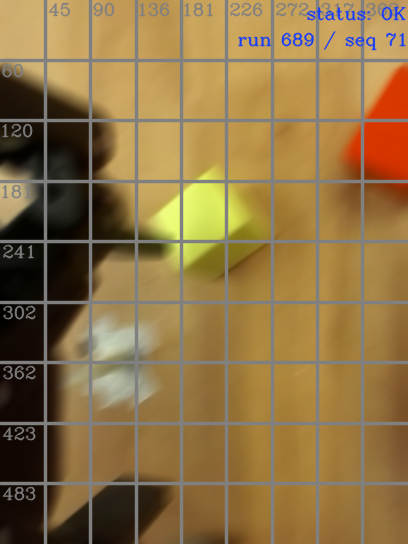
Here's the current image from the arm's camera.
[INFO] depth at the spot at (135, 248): 13 cm
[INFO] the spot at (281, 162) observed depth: 19 cm
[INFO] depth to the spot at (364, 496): 17 cm
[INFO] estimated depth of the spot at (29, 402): 8 cm
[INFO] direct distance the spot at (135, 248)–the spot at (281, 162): 9 cm
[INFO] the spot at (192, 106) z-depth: 20 cm
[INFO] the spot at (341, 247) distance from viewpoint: 17 cm
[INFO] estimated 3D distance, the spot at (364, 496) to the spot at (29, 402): 15 cm
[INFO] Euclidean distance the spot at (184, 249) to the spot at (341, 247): 7 cm
